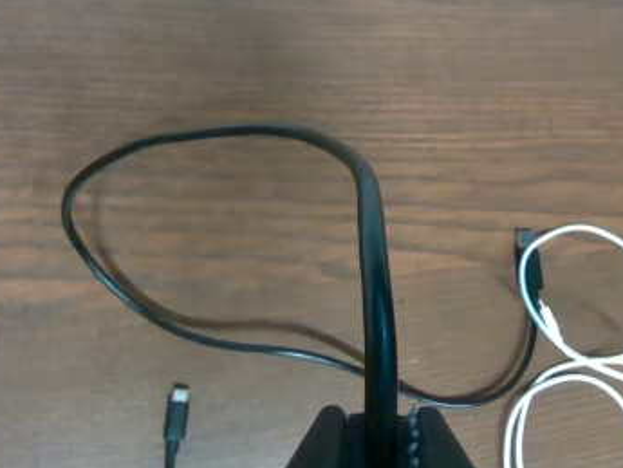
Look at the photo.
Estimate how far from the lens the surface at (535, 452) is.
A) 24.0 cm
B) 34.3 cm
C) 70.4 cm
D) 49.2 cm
B)

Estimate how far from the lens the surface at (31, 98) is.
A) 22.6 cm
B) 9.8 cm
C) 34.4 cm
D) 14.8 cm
C)

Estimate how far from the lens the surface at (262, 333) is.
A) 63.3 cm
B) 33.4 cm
B)

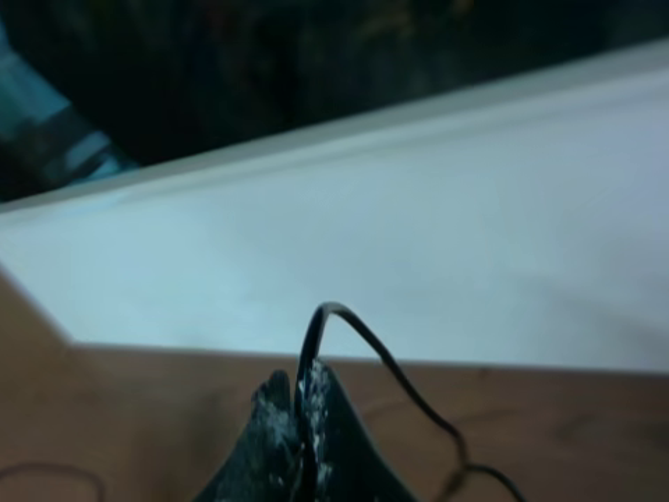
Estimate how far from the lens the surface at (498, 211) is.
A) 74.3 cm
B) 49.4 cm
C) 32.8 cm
B)

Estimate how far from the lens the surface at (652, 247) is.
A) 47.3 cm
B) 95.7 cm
A)

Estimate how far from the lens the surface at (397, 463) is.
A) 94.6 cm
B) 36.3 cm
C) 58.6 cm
C)

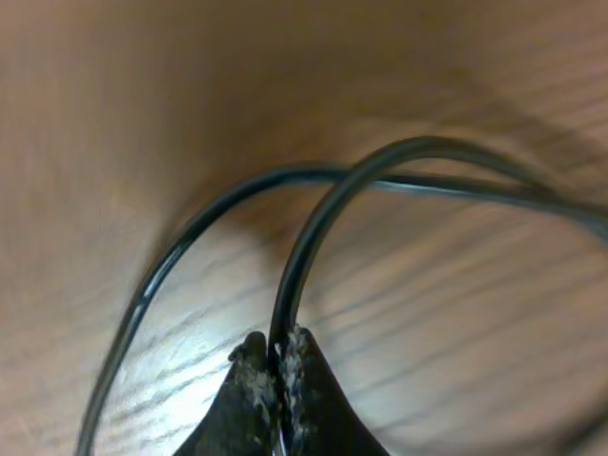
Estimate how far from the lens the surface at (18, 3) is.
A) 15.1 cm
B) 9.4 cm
B)

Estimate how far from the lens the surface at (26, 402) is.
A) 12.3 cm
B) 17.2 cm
A)

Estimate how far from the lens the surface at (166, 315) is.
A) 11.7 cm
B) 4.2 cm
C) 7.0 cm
A)

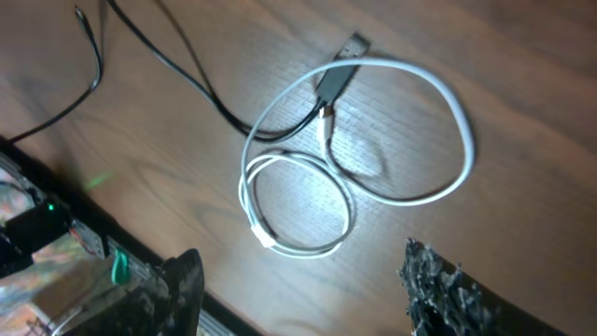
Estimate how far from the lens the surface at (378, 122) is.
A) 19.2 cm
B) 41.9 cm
A)

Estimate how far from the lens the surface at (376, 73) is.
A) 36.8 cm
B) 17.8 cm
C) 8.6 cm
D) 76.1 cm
B)

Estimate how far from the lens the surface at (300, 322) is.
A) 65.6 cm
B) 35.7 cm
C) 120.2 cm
B)

